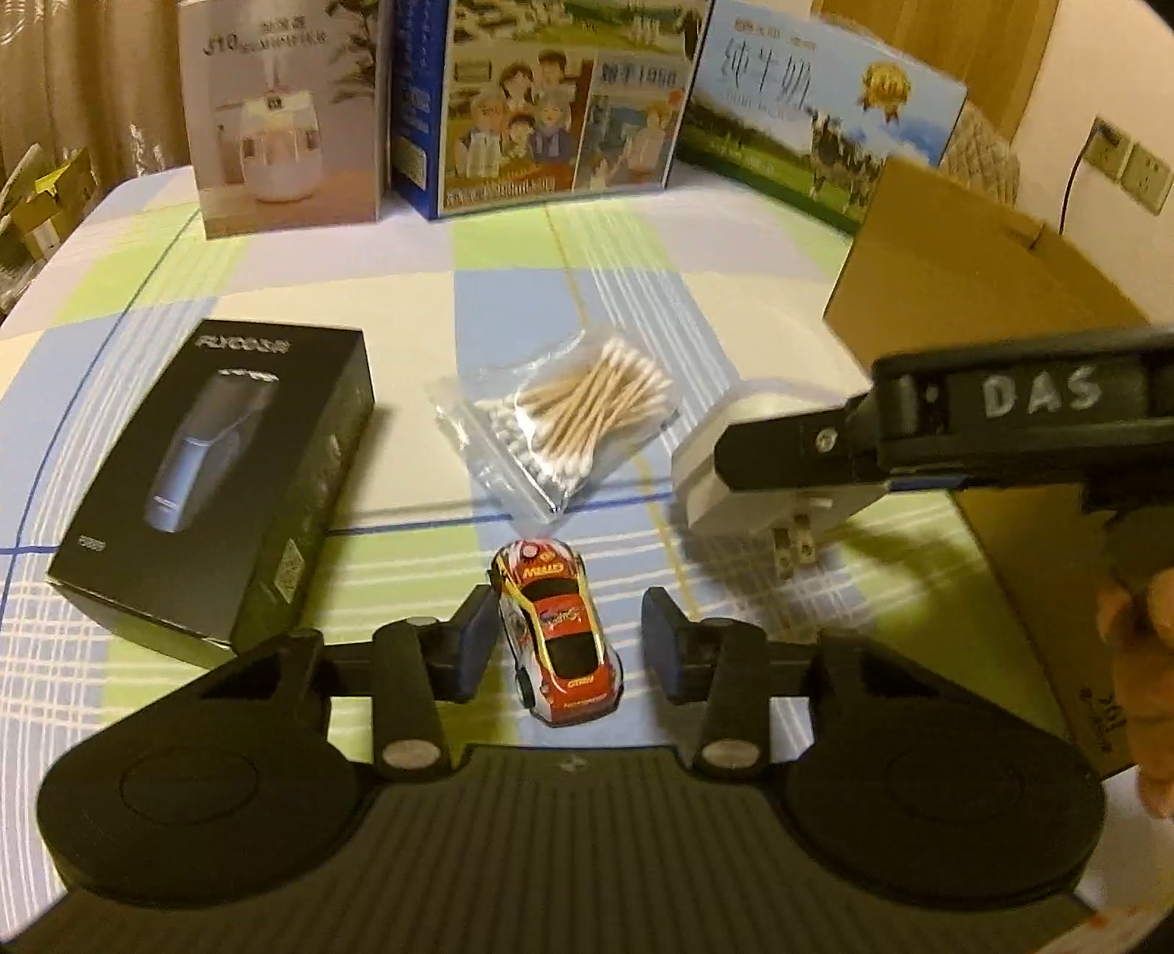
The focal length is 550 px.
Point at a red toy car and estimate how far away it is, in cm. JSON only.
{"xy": [558, 632], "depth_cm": 14.6}
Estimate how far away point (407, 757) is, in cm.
5.9
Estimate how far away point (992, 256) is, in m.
0.19
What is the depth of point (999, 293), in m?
0.19
